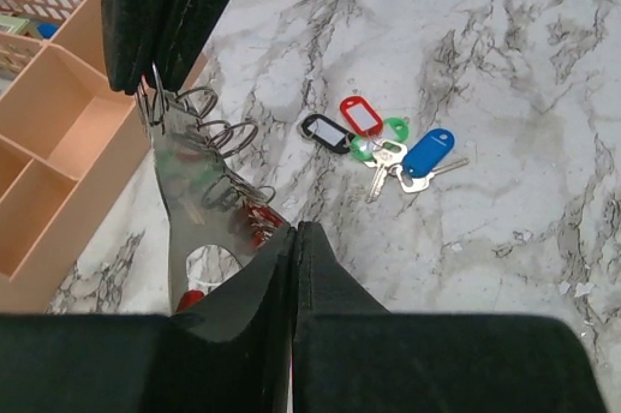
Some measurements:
Operator: Nudging the blue-headed key at x=439, y=141 so it sits nearer the image's vertical centre line means moving it which way, right or left?
Robot: left
Operator: If I push the blue-headed key at x=439, y=141 from its right side, will it move toward the centre or away from the centre of the photo?
Robot: toward the centre
